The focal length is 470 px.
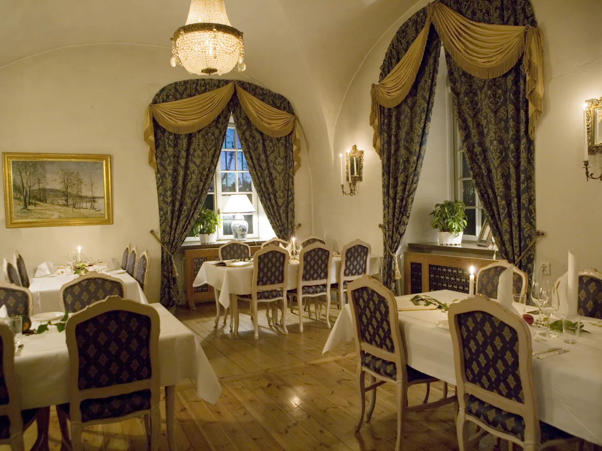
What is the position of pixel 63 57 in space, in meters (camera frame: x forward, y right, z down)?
(6.33, -3.20, -2.27)

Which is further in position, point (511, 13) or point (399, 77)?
point (399, 77)

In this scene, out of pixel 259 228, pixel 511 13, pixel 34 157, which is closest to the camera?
pixel 511 13

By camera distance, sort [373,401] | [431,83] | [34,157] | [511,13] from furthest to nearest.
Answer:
[34,157] → [431,83] → [511,13] → [373,401]

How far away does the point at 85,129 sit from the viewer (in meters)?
6.47

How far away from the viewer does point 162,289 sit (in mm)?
6878

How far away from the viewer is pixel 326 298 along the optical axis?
6.07 m

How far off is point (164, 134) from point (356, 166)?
2.89 m

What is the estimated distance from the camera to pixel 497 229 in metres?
4.47

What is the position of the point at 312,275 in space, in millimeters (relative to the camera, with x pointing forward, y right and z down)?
(5534, 134, 596)

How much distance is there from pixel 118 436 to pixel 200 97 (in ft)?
17.2

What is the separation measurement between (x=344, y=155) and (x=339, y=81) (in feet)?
3.42

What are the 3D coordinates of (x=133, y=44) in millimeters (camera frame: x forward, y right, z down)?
(6740, -2414, -2600)

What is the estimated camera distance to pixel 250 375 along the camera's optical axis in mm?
4097

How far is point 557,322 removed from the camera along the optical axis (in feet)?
8.37

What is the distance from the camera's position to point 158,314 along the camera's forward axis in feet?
8.06

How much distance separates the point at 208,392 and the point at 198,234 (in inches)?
196

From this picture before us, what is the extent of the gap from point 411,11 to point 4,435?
5531mm

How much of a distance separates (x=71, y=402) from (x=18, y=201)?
15.5ft

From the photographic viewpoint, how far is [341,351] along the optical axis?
4653 mm

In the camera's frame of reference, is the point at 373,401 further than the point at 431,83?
No

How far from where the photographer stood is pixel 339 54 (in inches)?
245
